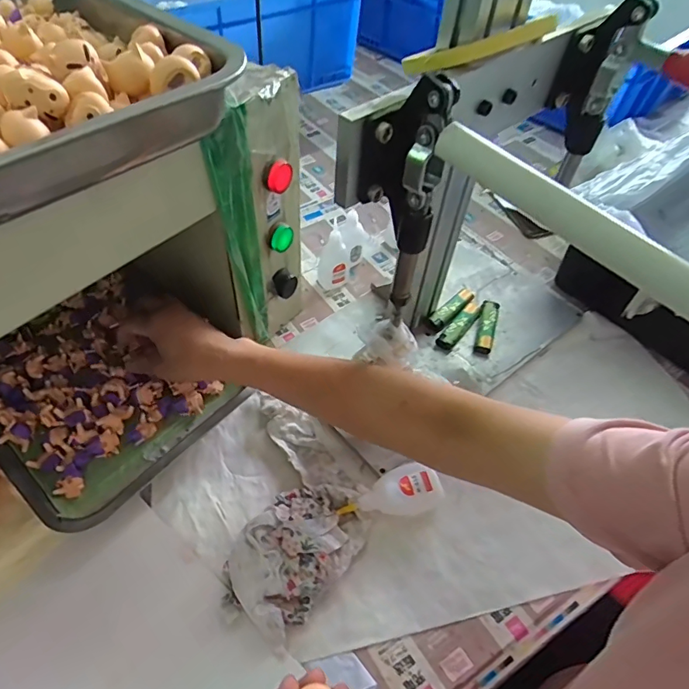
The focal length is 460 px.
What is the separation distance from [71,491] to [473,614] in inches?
15.06

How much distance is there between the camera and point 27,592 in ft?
1.182

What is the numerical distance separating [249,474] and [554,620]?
0.304m

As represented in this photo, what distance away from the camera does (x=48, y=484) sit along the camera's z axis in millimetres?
399

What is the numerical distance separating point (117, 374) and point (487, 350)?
0.421m

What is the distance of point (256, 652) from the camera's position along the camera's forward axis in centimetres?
35.2

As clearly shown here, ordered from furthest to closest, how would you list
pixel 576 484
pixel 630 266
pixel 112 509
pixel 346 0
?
pixel 346 0, pixel 112 509, pixel 576 484, pixel 630 266

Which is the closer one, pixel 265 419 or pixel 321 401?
pixel 321 401

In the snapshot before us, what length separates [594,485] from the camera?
0.272 meters

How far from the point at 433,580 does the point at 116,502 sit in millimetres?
297

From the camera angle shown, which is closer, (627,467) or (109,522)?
(627,467)

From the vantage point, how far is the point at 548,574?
421 millimetres

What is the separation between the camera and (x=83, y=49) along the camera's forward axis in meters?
0.270

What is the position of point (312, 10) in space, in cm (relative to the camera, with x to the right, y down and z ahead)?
(-5.0, -46.5, 67.8)

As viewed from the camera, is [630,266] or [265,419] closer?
[630,266]

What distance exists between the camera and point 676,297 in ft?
0.782

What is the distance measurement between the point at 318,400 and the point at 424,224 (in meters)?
0.172

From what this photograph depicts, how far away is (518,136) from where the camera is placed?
895 millimetres

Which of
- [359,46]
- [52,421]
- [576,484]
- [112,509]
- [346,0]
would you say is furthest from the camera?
[359,46]

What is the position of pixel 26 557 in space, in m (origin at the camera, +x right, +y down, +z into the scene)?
(-0.291, 0.196, 0.375)

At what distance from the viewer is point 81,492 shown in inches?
15.89

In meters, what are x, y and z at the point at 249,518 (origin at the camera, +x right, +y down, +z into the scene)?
(-0.094, 0.171, 0.425)

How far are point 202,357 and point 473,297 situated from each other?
0.362 meters
